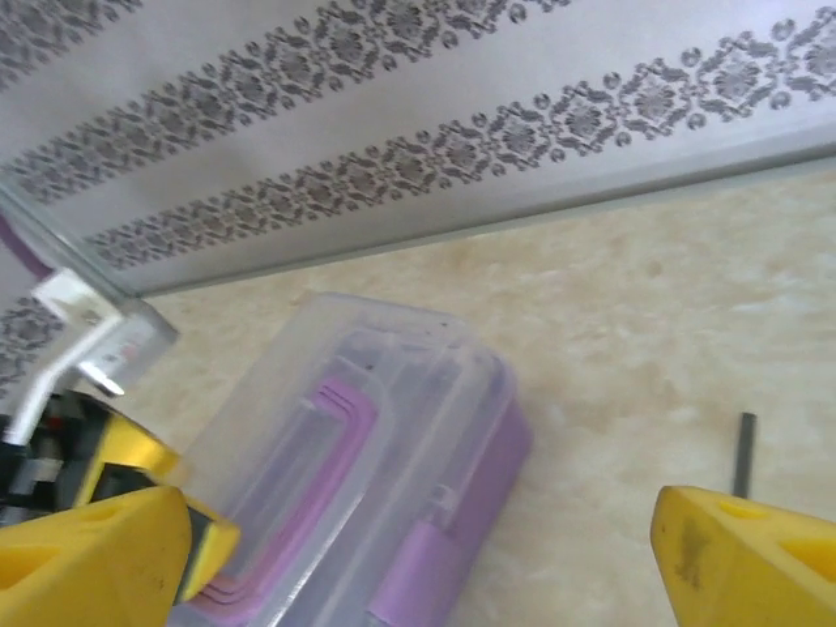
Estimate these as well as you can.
If the hand keeps moving straight where it points, how far until the fingertips are level with the lid located at (349, 438)?
Answer:
0.144 m
left or right for the lid located at (349, 438)
Answer:
Left
